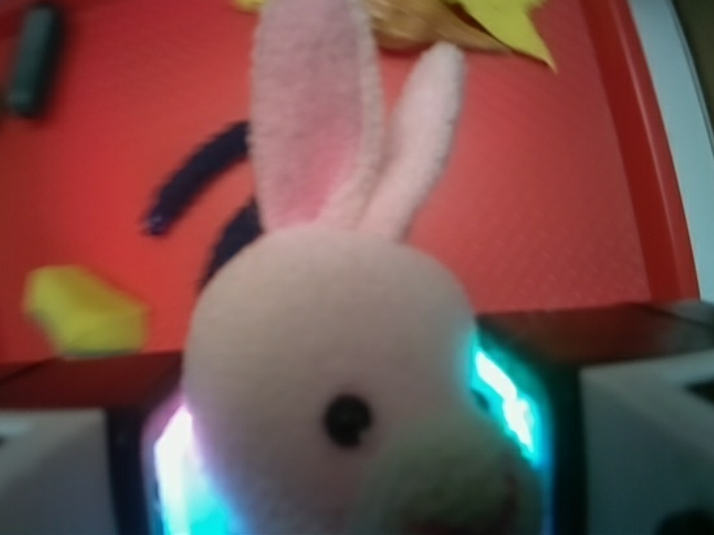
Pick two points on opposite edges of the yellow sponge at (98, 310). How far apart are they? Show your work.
Physical size ≈ 6.5 cm
Endpoints: (24, 310), (148, 310)
Size in pixels = 148 - 24 = 124 px
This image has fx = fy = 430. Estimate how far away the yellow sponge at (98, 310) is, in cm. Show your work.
Distance = focal length * physical size / size in pixels = 430 * 6.5 / 124 = 22.5 cm
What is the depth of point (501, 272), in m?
0.226
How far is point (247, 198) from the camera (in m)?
0.235
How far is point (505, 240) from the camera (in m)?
0.226
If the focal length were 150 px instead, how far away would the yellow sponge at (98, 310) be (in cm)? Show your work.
Distance = focal length * physical size / size in pixels = 150 * 6.5 / 124 = 7.9 cm
